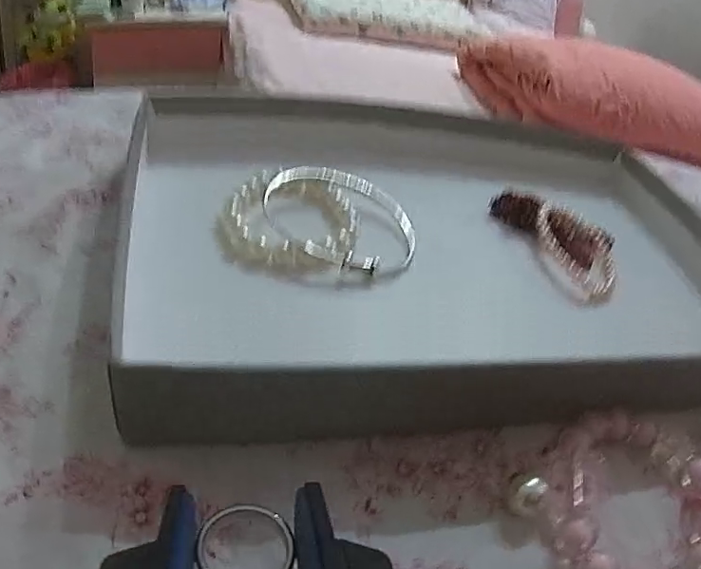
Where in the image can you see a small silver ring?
[246, 555]

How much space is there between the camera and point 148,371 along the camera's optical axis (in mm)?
142

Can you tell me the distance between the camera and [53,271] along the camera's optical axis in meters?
0.22

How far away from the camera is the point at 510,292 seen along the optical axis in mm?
262

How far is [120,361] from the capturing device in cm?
14.0

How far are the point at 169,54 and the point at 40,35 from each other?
1.593 feet

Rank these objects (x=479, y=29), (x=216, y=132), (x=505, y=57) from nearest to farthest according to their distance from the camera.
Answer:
(x=216, y=132), (x=505, y=57), (x=479, y=29)

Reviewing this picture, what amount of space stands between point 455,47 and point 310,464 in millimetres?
1887

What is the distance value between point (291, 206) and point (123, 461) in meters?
0.16

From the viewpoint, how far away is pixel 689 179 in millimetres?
490

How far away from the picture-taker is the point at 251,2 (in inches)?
76.80

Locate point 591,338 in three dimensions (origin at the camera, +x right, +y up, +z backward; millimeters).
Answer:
(110, -21, -248)

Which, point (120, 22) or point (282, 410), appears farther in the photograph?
point (120, 22)

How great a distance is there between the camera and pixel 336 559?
0.09m

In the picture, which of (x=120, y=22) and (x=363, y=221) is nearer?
(x=363, y=221)

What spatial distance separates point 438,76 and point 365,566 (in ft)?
5.39

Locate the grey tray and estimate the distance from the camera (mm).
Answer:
(448, 390), 172 mm

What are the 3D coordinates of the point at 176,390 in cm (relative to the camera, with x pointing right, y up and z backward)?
(-4.6, -2.8, -14.7)

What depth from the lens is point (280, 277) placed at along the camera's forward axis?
23.6cm
